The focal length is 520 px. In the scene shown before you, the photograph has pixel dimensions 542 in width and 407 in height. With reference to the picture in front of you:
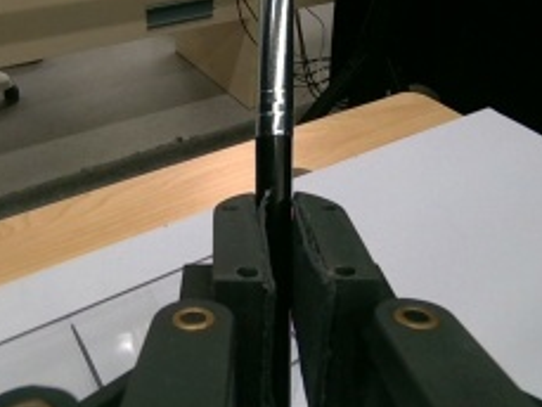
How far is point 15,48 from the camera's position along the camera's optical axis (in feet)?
4.094

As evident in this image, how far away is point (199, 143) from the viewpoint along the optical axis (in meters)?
1.629

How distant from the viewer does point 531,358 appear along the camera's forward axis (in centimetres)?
33.7

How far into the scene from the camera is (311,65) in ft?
6.449

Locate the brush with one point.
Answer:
(273,67)

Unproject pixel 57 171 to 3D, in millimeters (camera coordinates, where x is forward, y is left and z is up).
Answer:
(1460, 627, 94)

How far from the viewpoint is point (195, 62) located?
80.36 inches

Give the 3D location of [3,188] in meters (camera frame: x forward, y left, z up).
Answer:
(1.385, 0.756, 0.044)

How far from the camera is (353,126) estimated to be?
0.585m

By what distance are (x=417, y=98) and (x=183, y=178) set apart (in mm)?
327

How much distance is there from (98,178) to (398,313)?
1474 millimetres

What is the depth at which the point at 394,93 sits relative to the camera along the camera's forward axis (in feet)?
5.078

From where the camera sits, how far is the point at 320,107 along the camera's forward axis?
1553mm

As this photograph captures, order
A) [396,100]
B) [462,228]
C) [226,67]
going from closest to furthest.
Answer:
[462,228]
[396,100]
[226,67]

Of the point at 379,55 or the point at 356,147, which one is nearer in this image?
the point at 356,147

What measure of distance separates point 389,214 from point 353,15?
121.1 centimetres

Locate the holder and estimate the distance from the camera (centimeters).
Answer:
[76, 351], 21.2 centimeters

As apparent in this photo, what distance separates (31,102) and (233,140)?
74.2cm

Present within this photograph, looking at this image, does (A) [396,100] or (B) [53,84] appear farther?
(B) [53,84]
